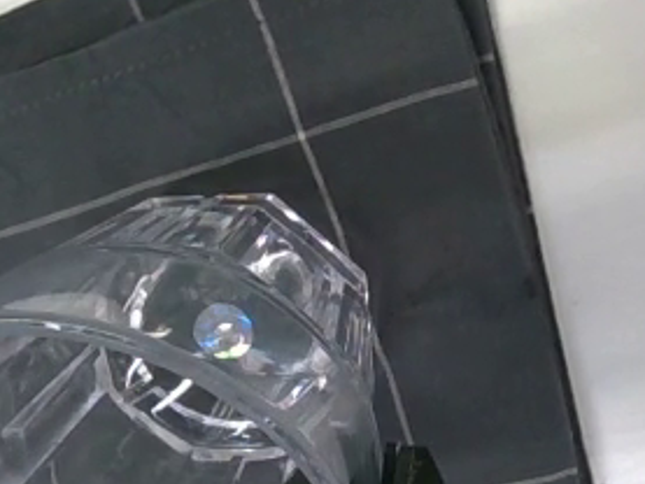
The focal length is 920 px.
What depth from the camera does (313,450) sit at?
4.94 inches

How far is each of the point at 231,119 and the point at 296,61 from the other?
0.063 feet

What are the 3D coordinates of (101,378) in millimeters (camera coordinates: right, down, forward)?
(-44, 27, 184)

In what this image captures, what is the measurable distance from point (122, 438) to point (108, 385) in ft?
0.036

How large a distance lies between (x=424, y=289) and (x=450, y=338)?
0.013 m

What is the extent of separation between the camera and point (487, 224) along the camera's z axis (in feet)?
0.647

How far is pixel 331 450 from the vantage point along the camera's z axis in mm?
129

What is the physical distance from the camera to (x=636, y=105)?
0.621 feet

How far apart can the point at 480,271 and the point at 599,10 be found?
59 mm

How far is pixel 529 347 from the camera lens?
0.202 m

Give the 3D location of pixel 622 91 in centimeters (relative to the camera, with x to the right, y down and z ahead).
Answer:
(6.2, -3.1, 18.9)

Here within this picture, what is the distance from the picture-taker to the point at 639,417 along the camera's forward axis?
20.4 cm

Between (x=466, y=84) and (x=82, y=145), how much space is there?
0.086 metres

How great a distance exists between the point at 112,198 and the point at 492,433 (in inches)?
4.02

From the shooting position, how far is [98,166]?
0.213m

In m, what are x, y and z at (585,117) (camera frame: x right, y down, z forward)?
(0.055, -0.026, 0.192)

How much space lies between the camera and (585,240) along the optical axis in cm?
19.8

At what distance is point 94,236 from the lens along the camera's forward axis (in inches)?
8.23
